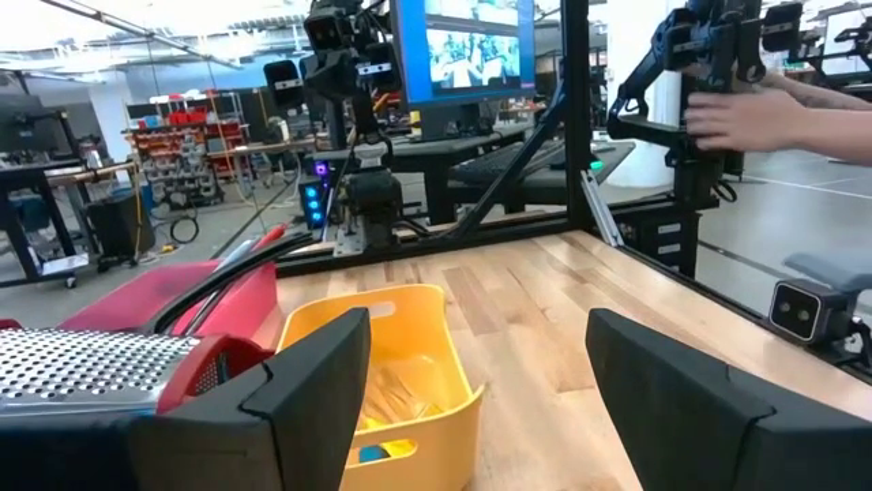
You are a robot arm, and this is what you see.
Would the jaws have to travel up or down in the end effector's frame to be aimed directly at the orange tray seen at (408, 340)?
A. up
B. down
B
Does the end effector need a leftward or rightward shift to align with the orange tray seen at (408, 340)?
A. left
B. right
A
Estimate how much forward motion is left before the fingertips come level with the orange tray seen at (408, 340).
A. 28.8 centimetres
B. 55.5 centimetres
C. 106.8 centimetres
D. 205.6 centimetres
A
